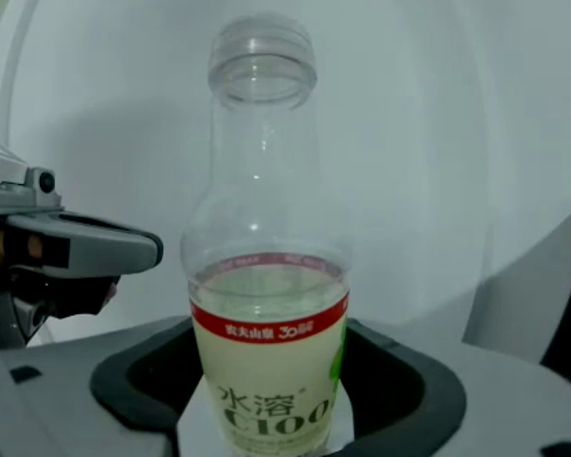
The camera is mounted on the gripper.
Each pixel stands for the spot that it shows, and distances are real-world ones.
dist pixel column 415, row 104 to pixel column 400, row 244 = 33.0 cm
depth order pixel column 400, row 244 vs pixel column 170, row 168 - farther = Pixel column 400, row 244
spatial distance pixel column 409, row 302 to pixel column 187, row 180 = 58.9 cm
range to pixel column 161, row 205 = 31.2 cm
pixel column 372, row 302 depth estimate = 45.9 cm
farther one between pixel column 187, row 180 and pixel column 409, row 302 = Pixel column 409, row 302
